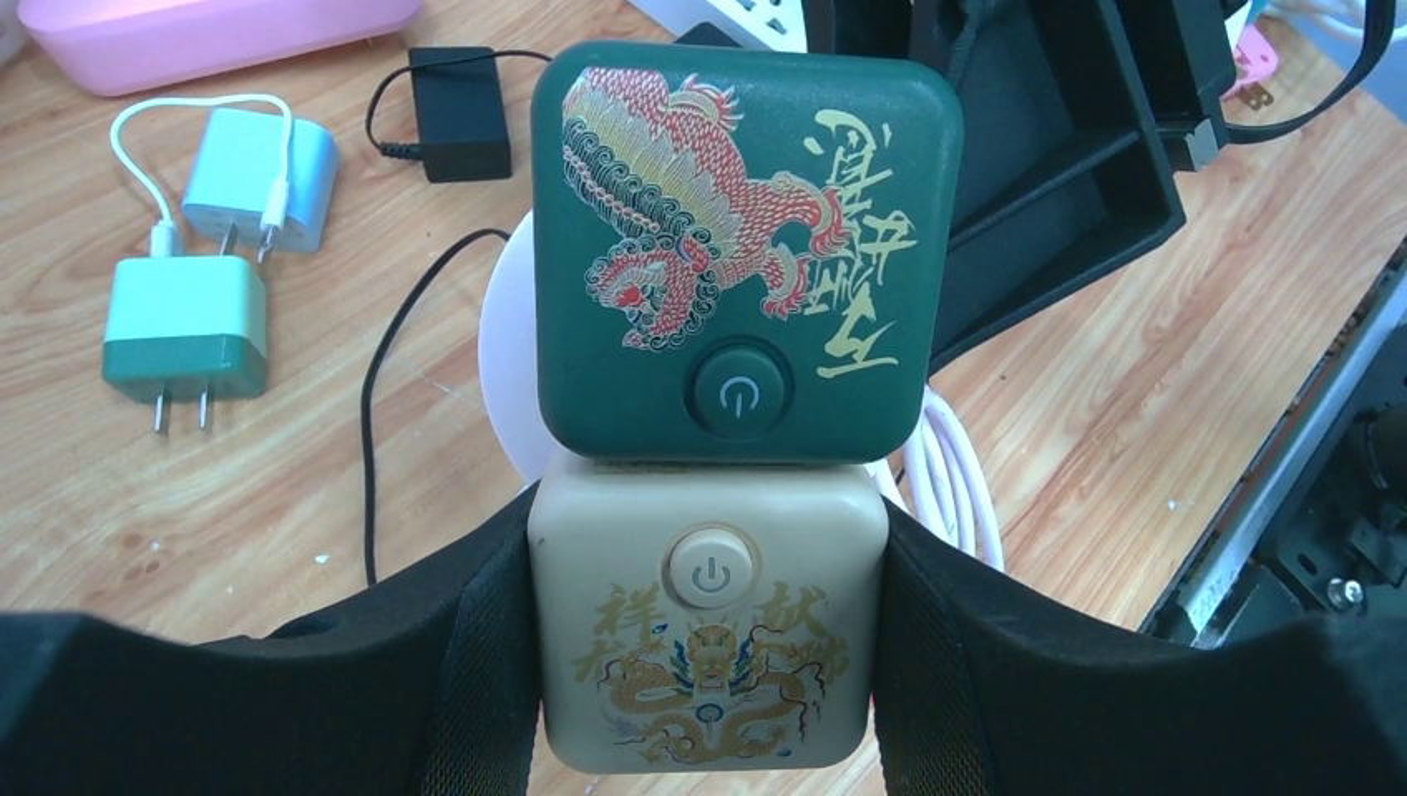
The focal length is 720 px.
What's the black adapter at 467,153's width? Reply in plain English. Somewhere near 0.034 metres.
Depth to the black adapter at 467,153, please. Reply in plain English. It's roughly 0.288 metres from the lens.
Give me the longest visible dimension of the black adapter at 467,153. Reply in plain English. Roughly 0.054 metres at its longest.
